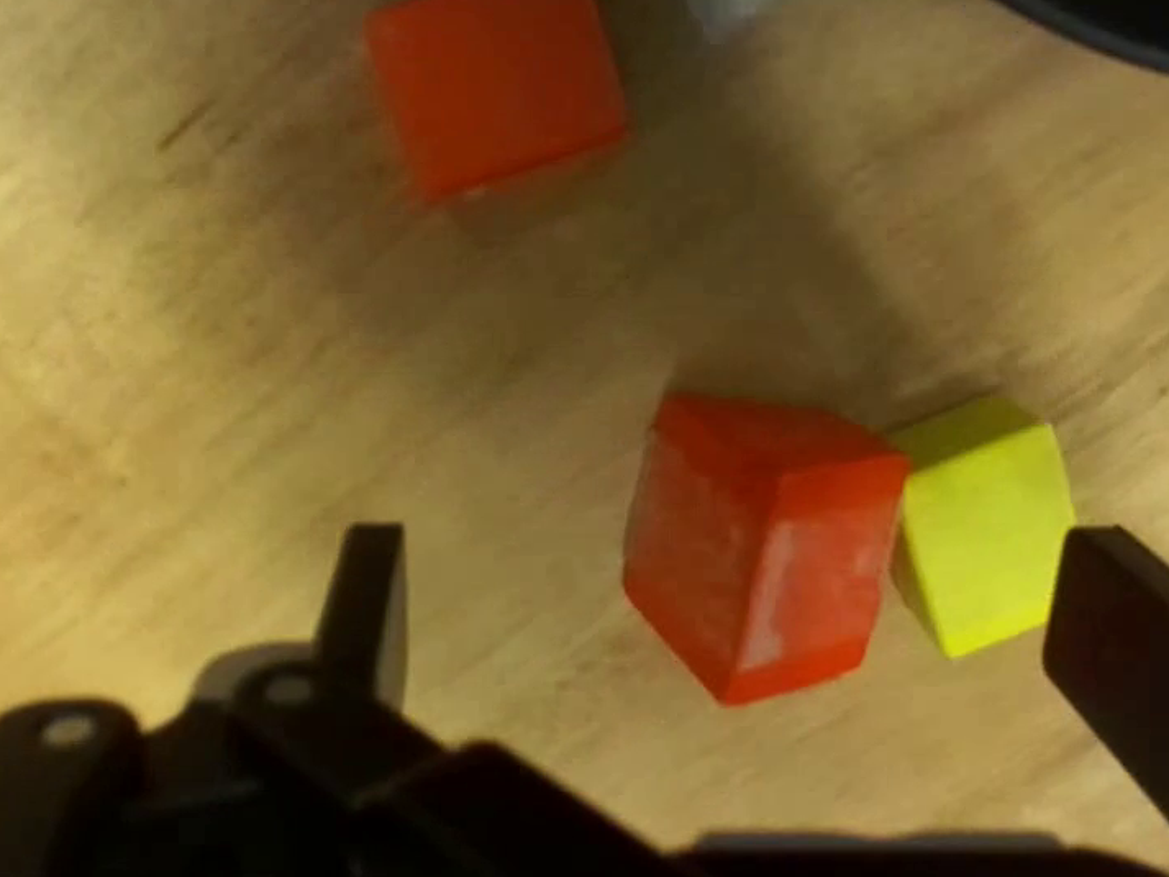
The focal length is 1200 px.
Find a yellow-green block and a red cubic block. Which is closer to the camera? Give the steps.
Yellow-green block: pixel (989, 502), depth: about 19.9 cm
Red cubic block: pixel (763, 515), depth: about 17.9 cm
Depths: 17.9 < 19.9
Closer: red cubic block
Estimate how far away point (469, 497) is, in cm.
21.5
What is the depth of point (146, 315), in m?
0.200
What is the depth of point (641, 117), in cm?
19.3
